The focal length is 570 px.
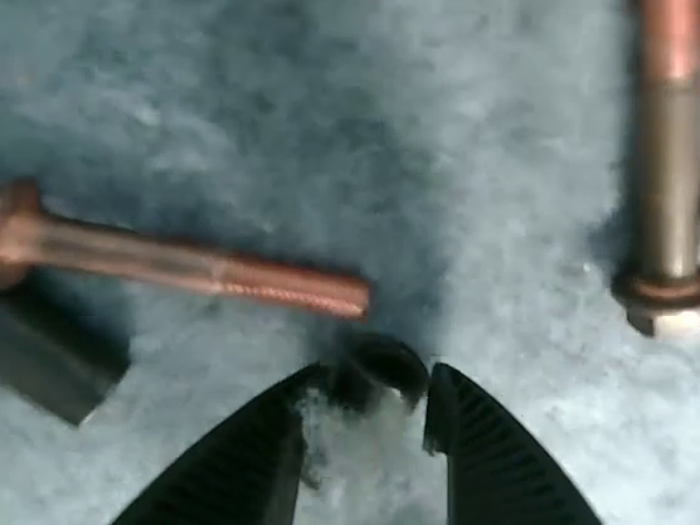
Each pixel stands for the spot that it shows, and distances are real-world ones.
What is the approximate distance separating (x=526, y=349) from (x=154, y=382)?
8.2 centimetres

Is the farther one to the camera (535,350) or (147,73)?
(535,350)

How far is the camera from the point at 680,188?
0.311 feet

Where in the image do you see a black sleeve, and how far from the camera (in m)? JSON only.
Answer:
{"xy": [39, 350], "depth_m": 0.110}

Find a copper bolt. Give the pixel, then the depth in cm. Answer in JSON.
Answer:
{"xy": [170, 265], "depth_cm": 10.6}

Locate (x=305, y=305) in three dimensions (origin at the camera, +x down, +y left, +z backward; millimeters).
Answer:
(8, 9, -110)

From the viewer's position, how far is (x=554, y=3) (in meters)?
0.09

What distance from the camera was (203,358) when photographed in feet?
0.41

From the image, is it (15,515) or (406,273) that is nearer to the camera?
(406,273)

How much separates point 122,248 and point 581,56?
86 mm

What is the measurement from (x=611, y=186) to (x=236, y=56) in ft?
0.23

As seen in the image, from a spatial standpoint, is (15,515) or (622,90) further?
(15,515)

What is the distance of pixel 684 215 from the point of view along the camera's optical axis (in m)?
0.10

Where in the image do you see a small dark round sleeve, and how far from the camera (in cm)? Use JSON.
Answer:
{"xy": [383, 361], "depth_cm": 11.5}

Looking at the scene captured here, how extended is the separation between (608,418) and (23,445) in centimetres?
13.8

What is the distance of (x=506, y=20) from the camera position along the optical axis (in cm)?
9.3

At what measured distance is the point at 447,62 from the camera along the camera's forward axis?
9.6 centimetres

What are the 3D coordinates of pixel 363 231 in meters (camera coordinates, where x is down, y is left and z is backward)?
(-0.006, -0.003, -0.110)

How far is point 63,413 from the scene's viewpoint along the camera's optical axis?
0.375ft

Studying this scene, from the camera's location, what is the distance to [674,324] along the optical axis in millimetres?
100
